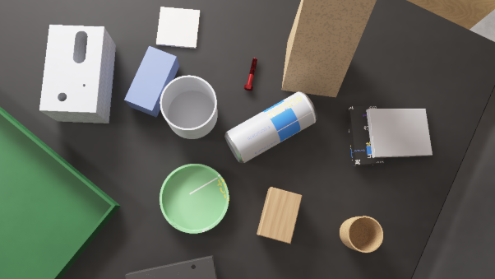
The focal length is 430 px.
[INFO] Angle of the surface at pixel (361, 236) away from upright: 90 degrees
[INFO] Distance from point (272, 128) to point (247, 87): 91 millimetres
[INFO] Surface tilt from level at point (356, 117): 0 degrees
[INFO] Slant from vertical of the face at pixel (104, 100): 0 degrees
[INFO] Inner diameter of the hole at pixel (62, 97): 13 millimetres
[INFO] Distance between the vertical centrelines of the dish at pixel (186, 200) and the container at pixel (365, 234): 245 millimetres
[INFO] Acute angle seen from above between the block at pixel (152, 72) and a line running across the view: 68 degrees
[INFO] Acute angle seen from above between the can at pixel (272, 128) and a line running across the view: 30 degrees
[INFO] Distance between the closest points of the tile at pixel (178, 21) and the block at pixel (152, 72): 19 millimetres
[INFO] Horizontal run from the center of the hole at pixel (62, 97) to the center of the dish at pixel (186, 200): 232 millimetres
